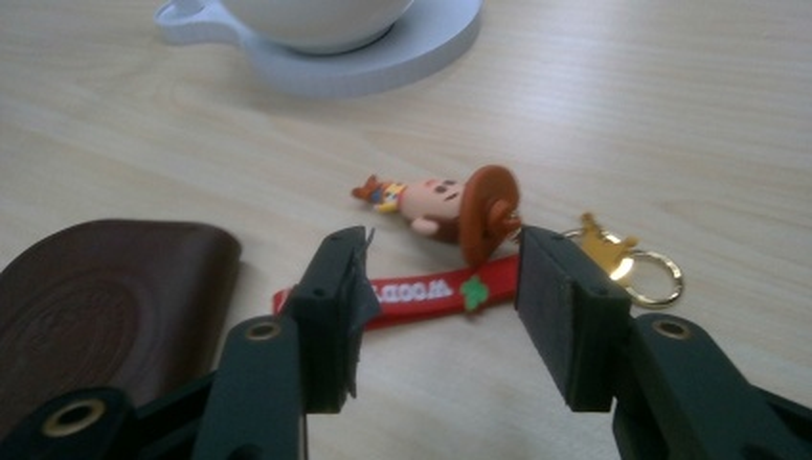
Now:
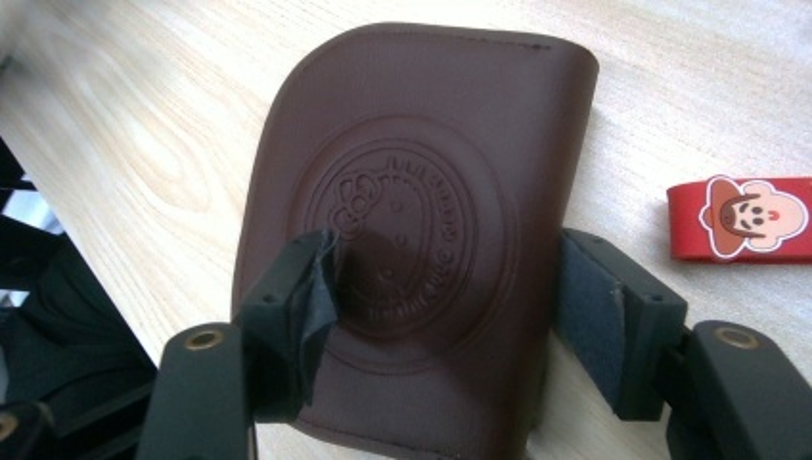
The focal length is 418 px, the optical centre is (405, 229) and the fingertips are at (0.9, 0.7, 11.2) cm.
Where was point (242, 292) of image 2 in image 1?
out of view
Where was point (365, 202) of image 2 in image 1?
[61, 327]
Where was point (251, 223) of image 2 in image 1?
out of view
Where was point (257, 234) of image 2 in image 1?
out of view
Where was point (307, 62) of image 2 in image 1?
[40, 244]
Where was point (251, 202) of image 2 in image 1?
out of view
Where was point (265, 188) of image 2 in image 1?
out of view
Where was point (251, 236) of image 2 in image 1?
out of view
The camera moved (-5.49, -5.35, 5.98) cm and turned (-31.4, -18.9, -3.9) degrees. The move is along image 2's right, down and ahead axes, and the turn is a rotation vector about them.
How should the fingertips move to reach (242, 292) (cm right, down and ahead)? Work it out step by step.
Same point in image 1: out of view, so can't triangulate
Depth by eye ~ 11.4 cm
Right of the camera = (x - centre x) * depth / focal length = (242 - 405) * 11.4 / 418 = -4.4 cm
Down from the camera = (y - centre y) * depth / focal length = (292 - 229) * 11.4 / 418 = 1.7 cm
Offset = (right, down, depth) - fingertips = (-4.4, 1.7, 11.4) - (0.9, 0.7, 11.2) = (-5.3, 1.0, 0.2) cm
Is that point where the fingertips would close? no
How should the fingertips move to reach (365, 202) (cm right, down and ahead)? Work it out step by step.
Same point in image 1: (61, 327)
Lens distortion: small
With the camera's turn undone = (61, 327) rotated by (31.4, 18.9, 3.9) degrees = (244, 76)
Parallax in y = 76 - 202 = -126 px
Pixels from centre = 76 - 229 = -153 px
Depth = (focal length * move down - pixels from centre * move ahead) / parallax = (418 * (-5.35) - (-153) * 5.98) / (-126) = (-2236.3 - (-914.94)) / (-126) = -1321.36 / (-126) = 10.5 cm
Right of the camera = (x - centre x) * depth / focal length = (365 - 405) * 10.5 / 418 = -1.0 cm
Down from the camera = (y - centre y) * depth / focal length = (202 - 229) * 10.5 / 418 = -0.7 cm
Offset = (right, down, depth) - fingertips = (-1.0, -0.7, 10.5) - (0.9, 0.7, 11.2) = (-1.9, -1.4, -0.7) cm
Is that point where the fingertips would close? maybe
